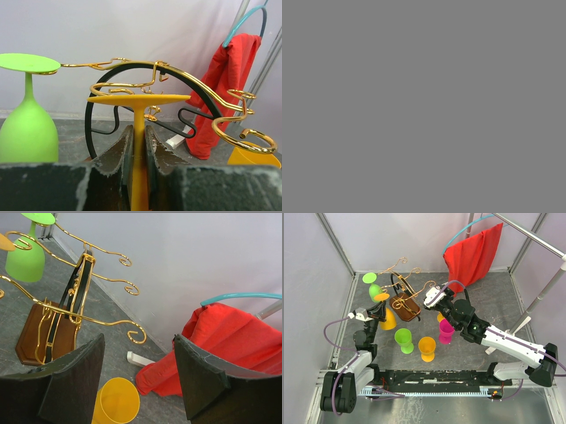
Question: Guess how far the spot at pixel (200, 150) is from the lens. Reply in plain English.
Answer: The camera sees the spot at pixel (200, 150) at a depth of 55.2 cm.

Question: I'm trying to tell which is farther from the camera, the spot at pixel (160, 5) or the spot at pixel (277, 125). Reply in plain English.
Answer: Comparing the spot at pixel (160, 5) with the spot at pixel (277, 125), the object at greater depth is the spot at pixel (277, 125).

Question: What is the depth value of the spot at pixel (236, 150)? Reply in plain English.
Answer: The camera sees the spot at pixel (236, 150) at a depth of 35.8 cm.

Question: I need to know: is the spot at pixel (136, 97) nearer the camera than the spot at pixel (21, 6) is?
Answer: yep

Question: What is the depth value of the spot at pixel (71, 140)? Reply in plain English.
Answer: The camera is separated from the spot at pixel (71, 140) by 50.1 cm.

